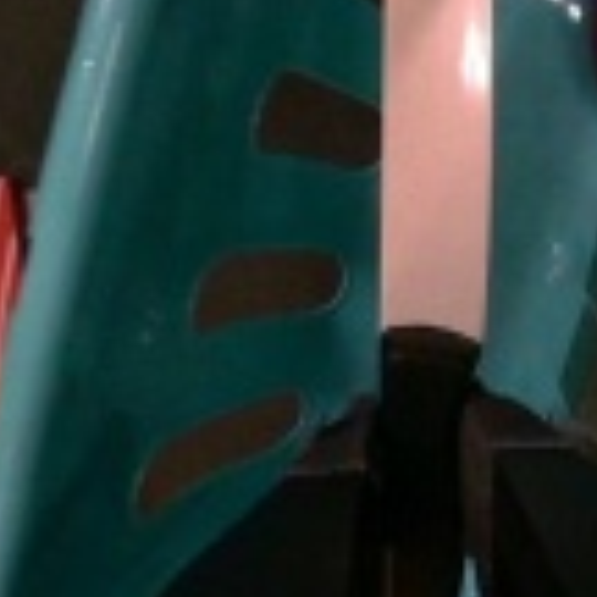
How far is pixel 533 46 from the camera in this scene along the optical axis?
0.219 m

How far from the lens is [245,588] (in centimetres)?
8.8

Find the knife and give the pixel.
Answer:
[428, 46]

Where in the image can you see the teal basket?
(196, 290)

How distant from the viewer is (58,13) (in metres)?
0.260

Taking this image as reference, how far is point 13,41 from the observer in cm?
26.4

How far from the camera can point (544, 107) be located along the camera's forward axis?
0.720ft

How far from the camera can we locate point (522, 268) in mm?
224
